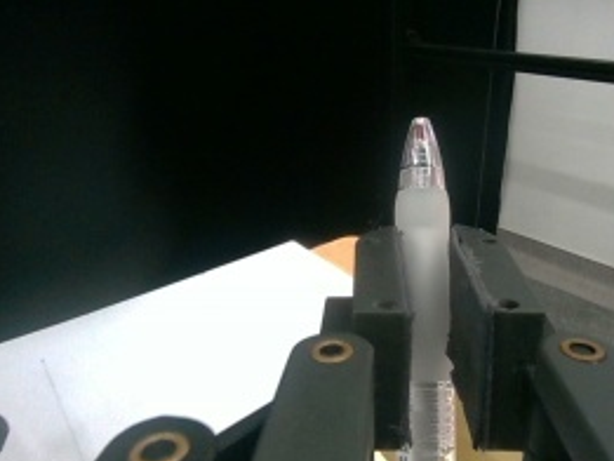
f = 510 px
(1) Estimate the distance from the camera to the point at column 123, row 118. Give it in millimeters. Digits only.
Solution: 991
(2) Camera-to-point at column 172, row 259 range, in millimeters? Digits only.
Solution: 1144
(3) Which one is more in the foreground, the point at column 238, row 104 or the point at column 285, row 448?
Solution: point at column 285, row 448
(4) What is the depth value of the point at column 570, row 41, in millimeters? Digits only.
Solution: 1466
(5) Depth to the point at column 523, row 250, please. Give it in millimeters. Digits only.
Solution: 1873
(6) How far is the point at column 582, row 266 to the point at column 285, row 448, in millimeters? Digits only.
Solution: 1900
